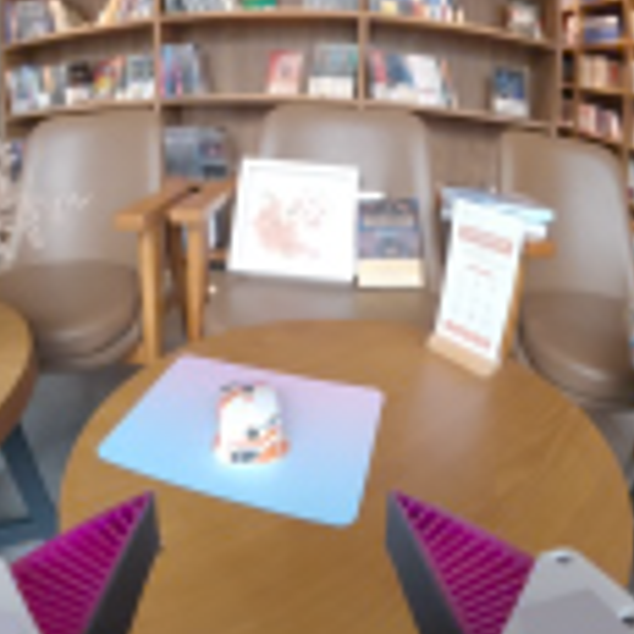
depth reading for the point at <118, 344> (millimetres): 946
less depth (the point at <168, 482> vs the point at <565, 8>): point at <168, 482>
the point at <405, 620> vs the point at <245, 355> closest: point at <405, 620>
proximity winner the point at <487, 283> vs the point at <245, 135>: point at <487, 283>
estimated 3D distance, the point at <245, 355> to the point at <168, 482> (millimetres): 237
